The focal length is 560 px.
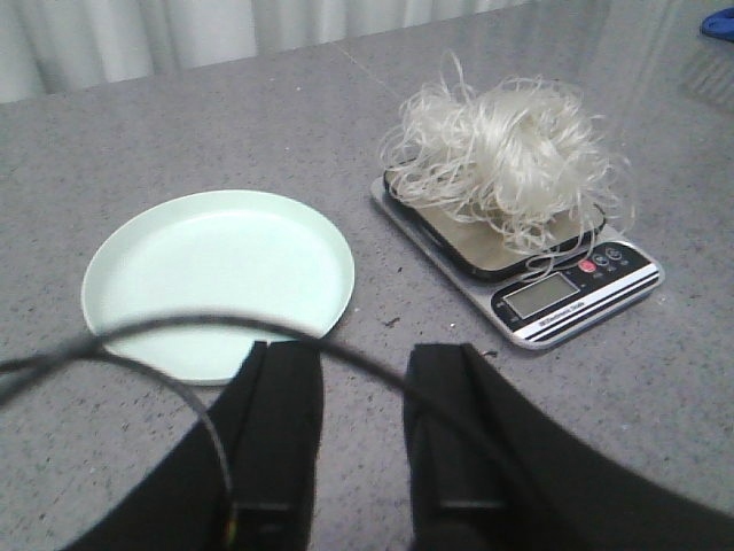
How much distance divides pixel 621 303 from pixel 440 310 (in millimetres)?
125

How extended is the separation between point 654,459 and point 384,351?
172 mm

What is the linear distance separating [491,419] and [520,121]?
33.9 cm

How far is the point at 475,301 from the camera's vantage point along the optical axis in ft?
1.281

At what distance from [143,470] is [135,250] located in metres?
0.173

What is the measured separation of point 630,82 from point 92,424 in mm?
673

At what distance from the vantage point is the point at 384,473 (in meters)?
0.315

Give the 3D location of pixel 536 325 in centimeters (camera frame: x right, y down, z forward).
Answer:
(11.2, 5.0, 37.6)

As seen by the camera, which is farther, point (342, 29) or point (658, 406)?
point (342, 29)

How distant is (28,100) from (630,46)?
2.424 feet

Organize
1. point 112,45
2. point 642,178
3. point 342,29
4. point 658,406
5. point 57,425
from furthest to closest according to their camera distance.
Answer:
1. point 342,29
2. point 112,45
3. point 642,178
4. point 658,406
5. point 57,425

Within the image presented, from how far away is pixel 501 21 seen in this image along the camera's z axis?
2.672ft

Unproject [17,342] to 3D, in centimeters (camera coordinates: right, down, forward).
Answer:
(-22.7, 6.0, 36.7)

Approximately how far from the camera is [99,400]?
34.0cm

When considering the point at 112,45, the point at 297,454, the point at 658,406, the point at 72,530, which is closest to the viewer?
the point at 297,454

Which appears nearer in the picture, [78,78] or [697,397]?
[697,397]

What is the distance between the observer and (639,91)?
67.3 centimetres

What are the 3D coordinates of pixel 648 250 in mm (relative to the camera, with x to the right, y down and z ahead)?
(231, 1, 467)

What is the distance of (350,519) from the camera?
0.973 ft

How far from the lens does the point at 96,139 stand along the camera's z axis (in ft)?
1.778

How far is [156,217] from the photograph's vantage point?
1.442ft

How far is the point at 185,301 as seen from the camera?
1.291ft

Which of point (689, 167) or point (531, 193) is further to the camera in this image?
point (689, 167)
